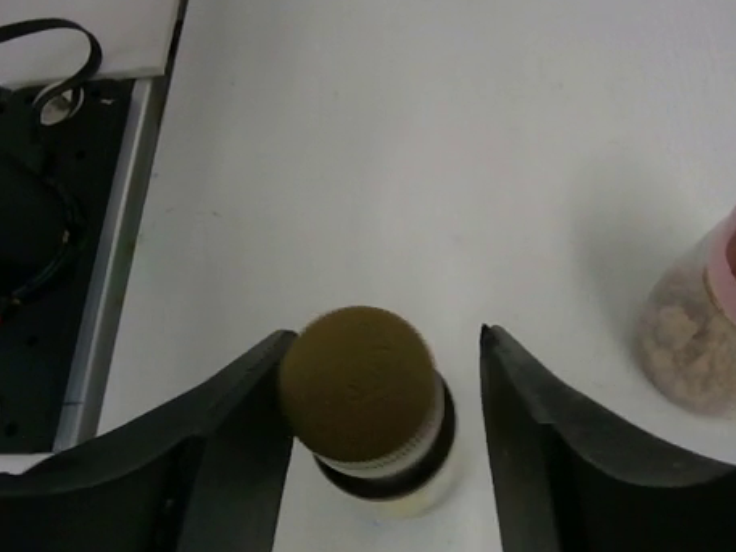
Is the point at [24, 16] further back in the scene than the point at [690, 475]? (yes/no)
yes
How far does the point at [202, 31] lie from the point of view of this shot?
36.6 centimeters
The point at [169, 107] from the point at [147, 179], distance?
4.2 centimeters
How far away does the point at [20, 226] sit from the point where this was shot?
28.1 centimeters
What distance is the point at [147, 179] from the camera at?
34.3 centimeters
